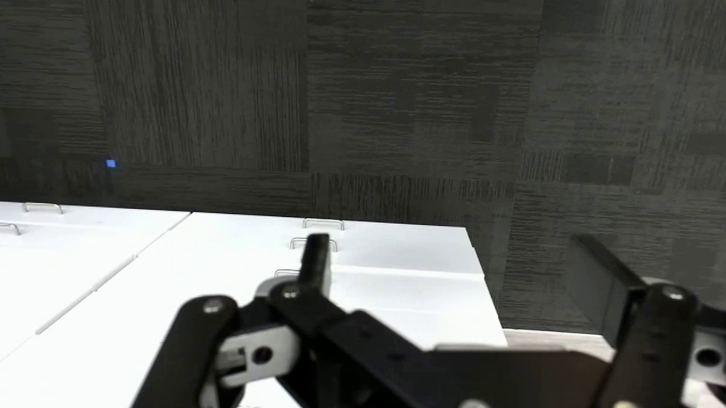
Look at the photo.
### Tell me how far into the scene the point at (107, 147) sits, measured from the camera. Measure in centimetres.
138.3 centimetres

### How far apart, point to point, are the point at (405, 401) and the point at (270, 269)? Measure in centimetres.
92.4 centimetres

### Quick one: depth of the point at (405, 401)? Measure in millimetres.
73 millimetres

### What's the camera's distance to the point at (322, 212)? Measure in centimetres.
138.7 centimetres

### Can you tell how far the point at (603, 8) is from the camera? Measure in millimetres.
1141 millimetres

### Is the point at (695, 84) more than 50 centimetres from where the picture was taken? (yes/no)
Yes

